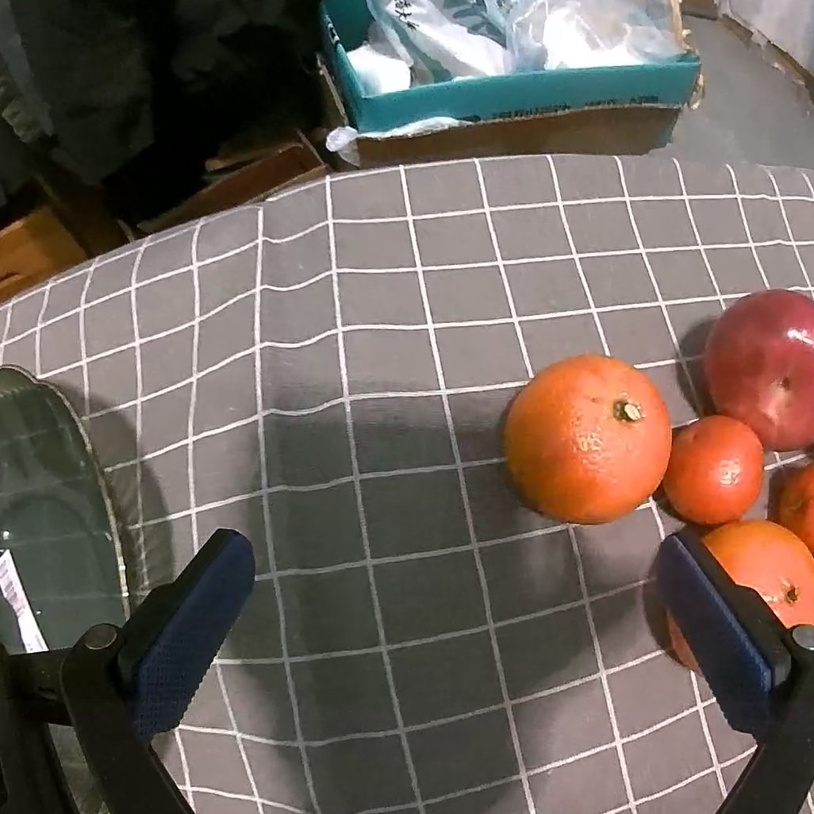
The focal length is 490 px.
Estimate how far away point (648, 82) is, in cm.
37.0
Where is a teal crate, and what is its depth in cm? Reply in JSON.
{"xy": [524, 94], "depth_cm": 35.7}
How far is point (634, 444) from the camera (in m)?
0.152
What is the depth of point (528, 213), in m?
0.243
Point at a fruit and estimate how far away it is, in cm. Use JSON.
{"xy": [590, 427], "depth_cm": 15.2}
